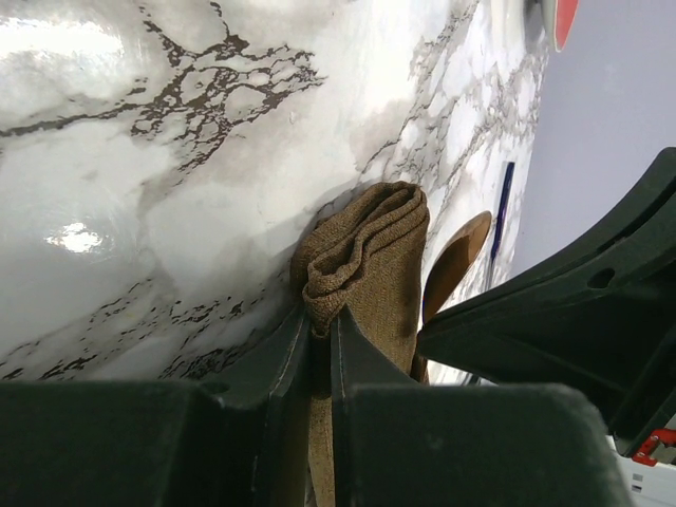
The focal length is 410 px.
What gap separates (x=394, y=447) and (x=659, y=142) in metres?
0.70

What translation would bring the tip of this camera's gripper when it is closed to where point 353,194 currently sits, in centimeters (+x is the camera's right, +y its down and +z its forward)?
(1.1, -4.5, 2.0)

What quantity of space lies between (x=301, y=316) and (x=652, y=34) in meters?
0.64

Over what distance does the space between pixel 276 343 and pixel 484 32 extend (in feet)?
0.88

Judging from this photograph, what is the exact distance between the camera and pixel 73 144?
74 mm

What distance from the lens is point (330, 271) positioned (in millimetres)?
132

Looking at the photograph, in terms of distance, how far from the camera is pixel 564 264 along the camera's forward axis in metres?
0.16

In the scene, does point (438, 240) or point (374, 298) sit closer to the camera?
point (374, 298)

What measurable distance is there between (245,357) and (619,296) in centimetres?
12.6

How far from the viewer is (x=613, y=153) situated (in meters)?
0.59

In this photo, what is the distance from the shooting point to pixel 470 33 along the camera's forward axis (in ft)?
0.83

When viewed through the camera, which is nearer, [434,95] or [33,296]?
[33,296]

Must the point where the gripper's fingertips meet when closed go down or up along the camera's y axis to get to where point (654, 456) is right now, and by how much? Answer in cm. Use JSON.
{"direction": "down", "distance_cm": 5.1}

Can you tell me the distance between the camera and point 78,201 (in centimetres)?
7.7

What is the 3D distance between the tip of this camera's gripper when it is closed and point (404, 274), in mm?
39

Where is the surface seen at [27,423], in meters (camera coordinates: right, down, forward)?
(-0.025, 0.013, 0.032)

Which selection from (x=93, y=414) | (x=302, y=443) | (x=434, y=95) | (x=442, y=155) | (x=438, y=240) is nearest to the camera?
(x=93, y=414)

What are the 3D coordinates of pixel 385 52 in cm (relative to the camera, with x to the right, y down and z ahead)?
(1.8, -8.3, 16.6)

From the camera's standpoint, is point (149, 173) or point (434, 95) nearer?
point (149, 173)

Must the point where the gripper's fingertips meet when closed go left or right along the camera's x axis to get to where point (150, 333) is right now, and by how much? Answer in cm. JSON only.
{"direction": "left", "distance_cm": 3.9}

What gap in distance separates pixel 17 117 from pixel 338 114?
3.93 inches

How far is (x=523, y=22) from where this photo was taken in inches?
14.75

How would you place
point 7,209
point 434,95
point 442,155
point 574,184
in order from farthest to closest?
1. point 574,184
2. point 442,155
3. point 434,95
4. point 7,209

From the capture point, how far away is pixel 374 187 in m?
0.16

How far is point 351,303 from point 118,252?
76 mm

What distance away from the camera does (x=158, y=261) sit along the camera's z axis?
0.314 feet

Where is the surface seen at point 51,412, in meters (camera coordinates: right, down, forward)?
(-0.023, 0.012, 0.033)
